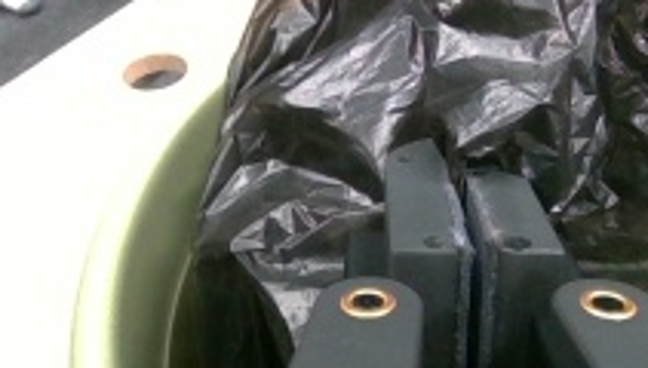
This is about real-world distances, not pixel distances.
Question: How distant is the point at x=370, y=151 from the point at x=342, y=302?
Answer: 51 mm.

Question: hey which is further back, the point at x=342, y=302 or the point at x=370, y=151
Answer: The point at x=370, y=151.

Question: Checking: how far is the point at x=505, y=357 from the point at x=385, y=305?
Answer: 20 mm.

